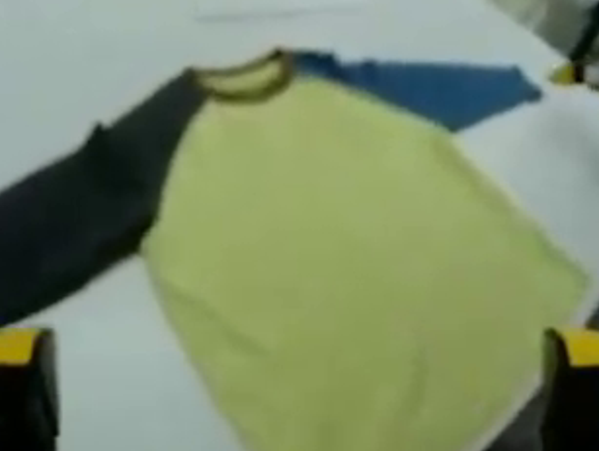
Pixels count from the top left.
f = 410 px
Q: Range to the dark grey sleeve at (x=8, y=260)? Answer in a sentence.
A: The camera is 26 cm from the dark grey sleeve at (x=8, y=260).
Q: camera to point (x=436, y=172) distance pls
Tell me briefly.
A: Approximately 41 cm.
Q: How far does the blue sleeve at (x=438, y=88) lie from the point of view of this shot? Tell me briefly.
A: Maybe 51 cm.
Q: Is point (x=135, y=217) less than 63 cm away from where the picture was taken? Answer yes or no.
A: yes
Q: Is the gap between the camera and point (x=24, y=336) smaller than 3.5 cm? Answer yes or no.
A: no
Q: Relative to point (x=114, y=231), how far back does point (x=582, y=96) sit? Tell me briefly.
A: 34 cm more distance.
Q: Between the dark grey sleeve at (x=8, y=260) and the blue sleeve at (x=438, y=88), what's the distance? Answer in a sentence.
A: That's roughly 53 cm.
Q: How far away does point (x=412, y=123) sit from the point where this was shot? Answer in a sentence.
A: I'd say 45 cm.
